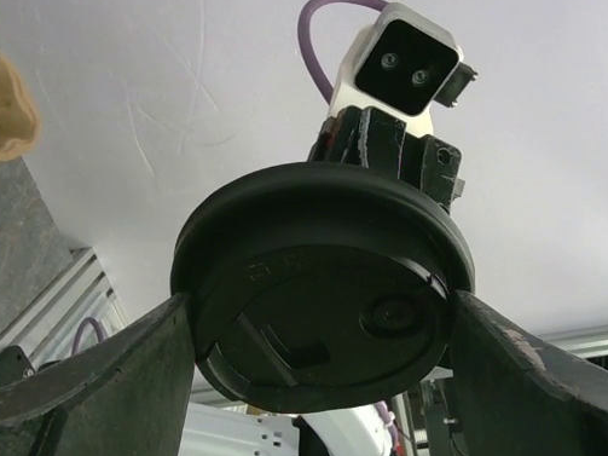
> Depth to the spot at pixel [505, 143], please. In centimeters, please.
66.9cm
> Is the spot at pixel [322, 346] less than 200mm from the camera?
Yes
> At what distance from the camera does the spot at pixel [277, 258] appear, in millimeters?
130mm
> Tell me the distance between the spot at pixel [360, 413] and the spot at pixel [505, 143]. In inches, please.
15.9in
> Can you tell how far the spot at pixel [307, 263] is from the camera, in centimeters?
13.1cm
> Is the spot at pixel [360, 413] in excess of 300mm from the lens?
Yes
